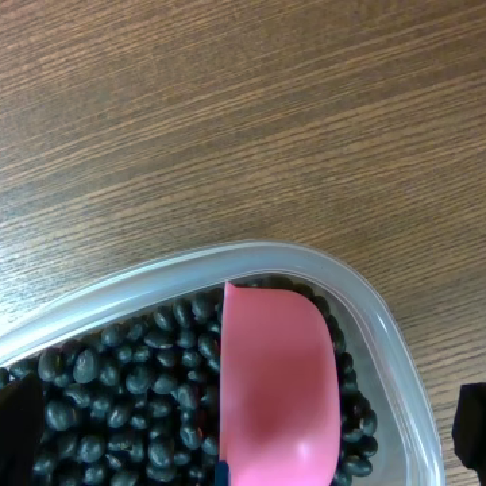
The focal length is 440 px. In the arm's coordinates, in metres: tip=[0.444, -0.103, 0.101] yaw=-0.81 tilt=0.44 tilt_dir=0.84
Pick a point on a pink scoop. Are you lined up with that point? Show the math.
Pink scoop: at (280, 380)
Where the gripper would land: (260, 359)
Error right in the image ≈ 0.007 m
Error up in the image ≈ -0.006 m
Image right, in the arm's axes = (cos(yaw), sin(yaw)) = (cos(-0.81), sin(-0.81)) = (0.689, -0.724)
Image up, in the arm's axes = (-sin(yaw), cos(yaw)) = (0.724, 0.689)
Move = error right · image right + error up · image up = 0.007 · (0.689, -0.724) + (-0.006) · (0.724, 0.689) = (0.000, -0.009) m
Target = tip + move = (0.444, -0.103) + (0.000, -0.009) = (0.444, -0.112) m
Distance to move = √(0.000² + (-0.009)²) = 0.009 m
Lined up (within 0.02 m)? 0.009 < 0.02, so yes
